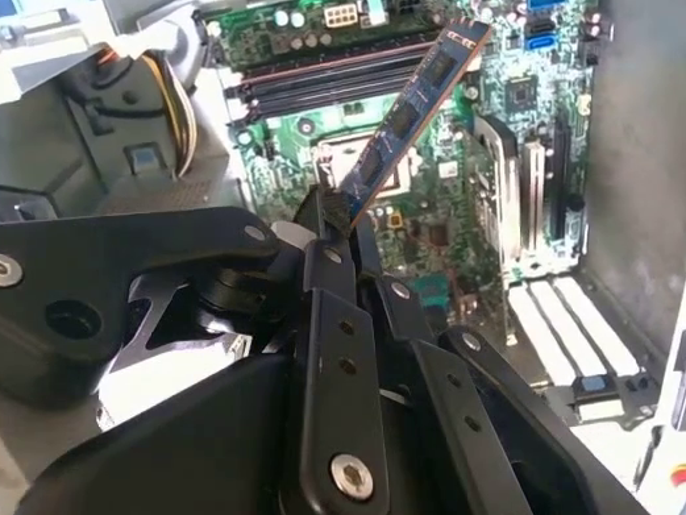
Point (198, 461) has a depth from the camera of 6.3 centimeters.
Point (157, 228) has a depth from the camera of 9.2 centimeters.
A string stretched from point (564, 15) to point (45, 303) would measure 35.6 centimeters.
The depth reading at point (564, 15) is 33.0 centimeters.
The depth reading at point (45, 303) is 6.7 centimeters.
